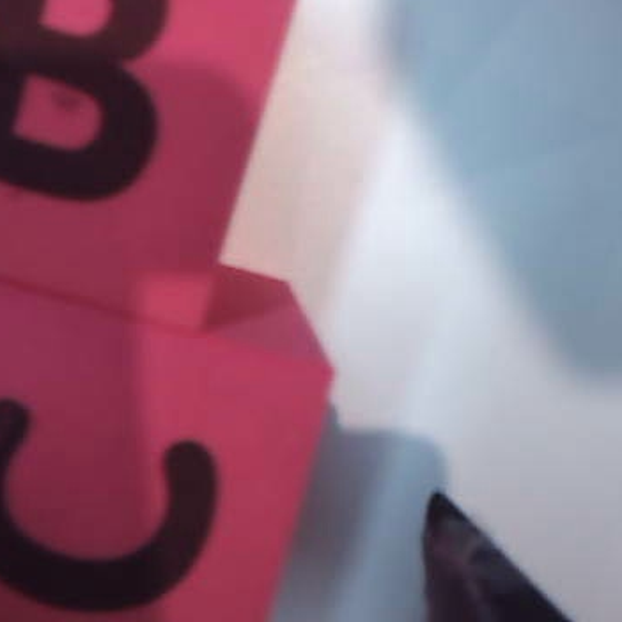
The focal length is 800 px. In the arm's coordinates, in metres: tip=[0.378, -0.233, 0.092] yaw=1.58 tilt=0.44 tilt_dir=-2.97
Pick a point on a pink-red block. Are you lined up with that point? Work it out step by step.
Pink-red block: at (85, 463)
Where the gripper would land: (118, 512)
Gap right in the picture ≈ -0.005 m
Gap up in the picture ≈ 0.006 m
Picture right, in the arm's axes = (cos(yaw), sin(yaw)) = (cos(1.58), sin(1.58)) = (-0.009, 1.000)
Picture up, in the arm's axes = (-sin(yaw), cos(yaw)) = (-1.000, -0.009)
Move = gap right · picture right + gap up · picture up = -0.005 · (-0.009, 1.000) + 0.006 · (-1.000, -0.009) = (-0.006, -0.005) m
Goal = tip + move = (0.378, -0.233) + (-0.006, -0.005) = (0.372, -0.238) m
Distance to move = √((-0.006)² + (-0.005)²) = 0.008 m
Lined up (within 0.02 m)? 0.008 < 0.02, so yes
